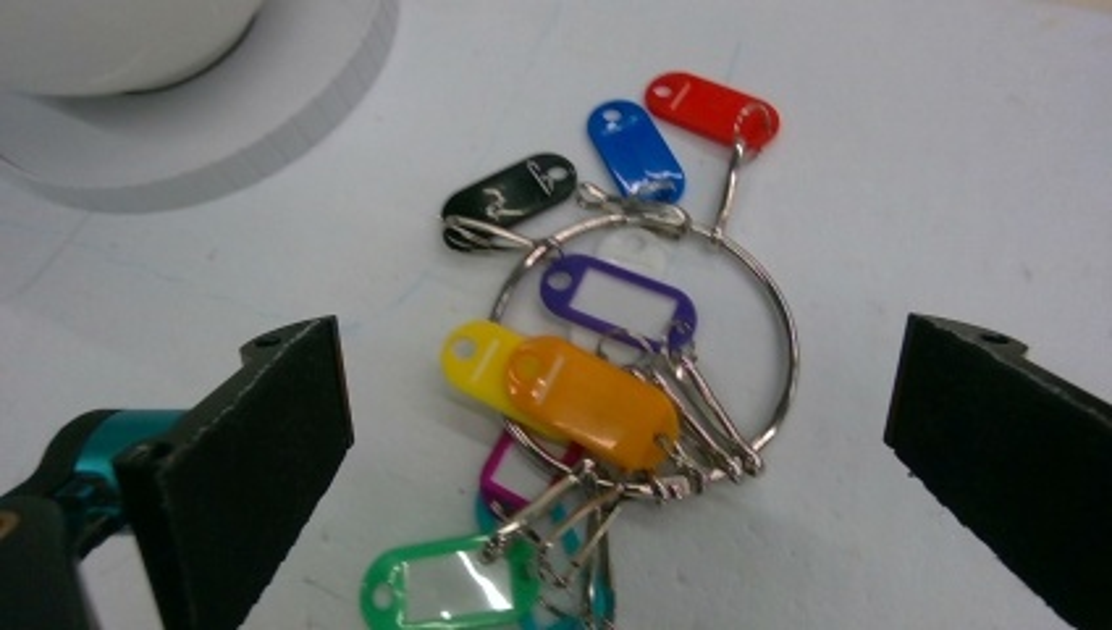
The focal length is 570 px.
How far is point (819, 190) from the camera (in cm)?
18.2
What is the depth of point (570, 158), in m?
0.194
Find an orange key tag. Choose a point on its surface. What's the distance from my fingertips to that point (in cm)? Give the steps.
Where the fingertips would meet: pixel (600, 347), depth: about 11.2 cm
Orange key tag: pixel (573, 392), depth: about 14.8 cm
Forward = object depth - fingertip depth = 14.8 - 11.2 = 3.6 cm
Right of the fingertips: about -0.4 cm
Down from the fingertips: about 1.4 cm
Distance = sqrt(forward^2 + right^2 + down^2) = sqrt(3.6^2 + (-0.4)^2 + 1.4^2) = 3.9 cm
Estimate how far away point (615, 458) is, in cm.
14.5
